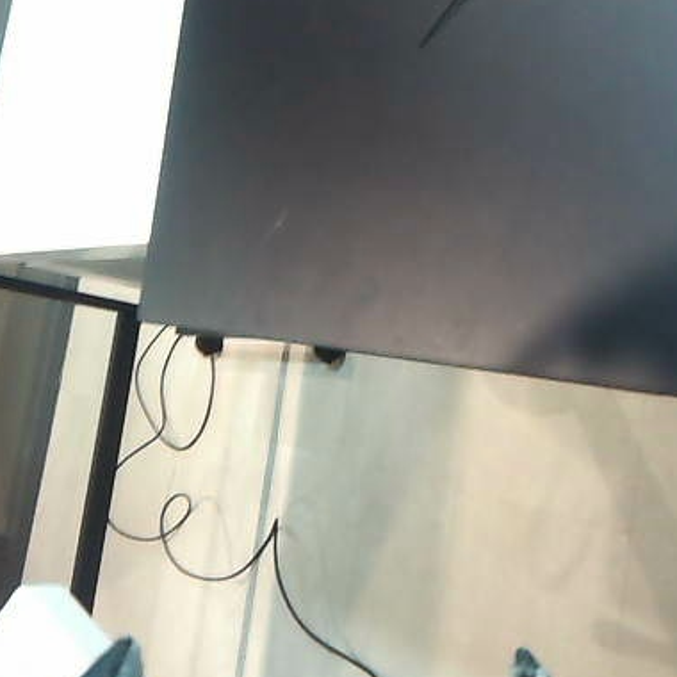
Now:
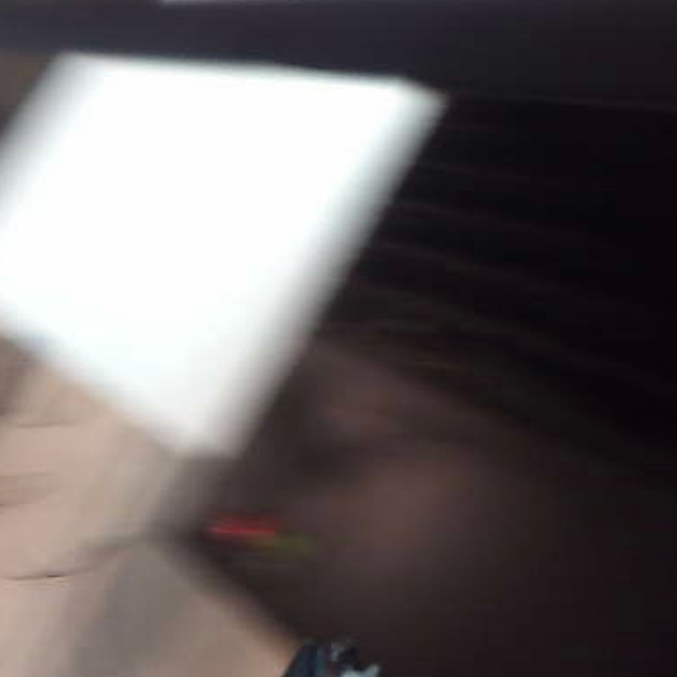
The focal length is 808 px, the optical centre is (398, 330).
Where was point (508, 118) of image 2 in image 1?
out of view
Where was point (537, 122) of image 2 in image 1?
out of view
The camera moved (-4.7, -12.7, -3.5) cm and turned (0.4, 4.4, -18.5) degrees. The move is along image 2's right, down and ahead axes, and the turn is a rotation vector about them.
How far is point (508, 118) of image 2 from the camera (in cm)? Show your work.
In image 1: out of view, so can't triangulate
Depth ~ 33.6 cm
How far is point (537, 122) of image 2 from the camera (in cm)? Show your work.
In image 1: out of view, so can't triangulate
Depth ~ 32.4 cm
